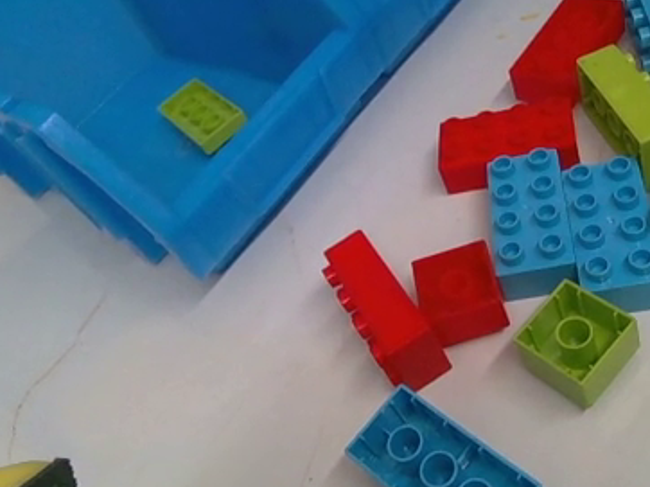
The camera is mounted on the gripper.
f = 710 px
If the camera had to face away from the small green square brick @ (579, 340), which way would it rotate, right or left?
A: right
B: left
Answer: B
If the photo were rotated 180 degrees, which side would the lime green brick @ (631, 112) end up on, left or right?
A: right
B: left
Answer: B
